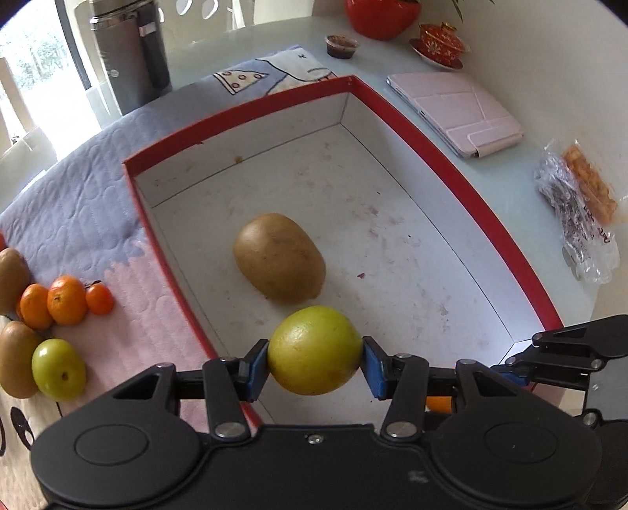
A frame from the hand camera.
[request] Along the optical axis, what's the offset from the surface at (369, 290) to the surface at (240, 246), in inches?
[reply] Approximately -1.8 inches.
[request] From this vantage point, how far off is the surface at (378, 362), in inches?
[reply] Approximately 4.4 inches.
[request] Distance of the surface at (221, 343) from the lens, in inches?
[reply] Approximately 7.9 inches.
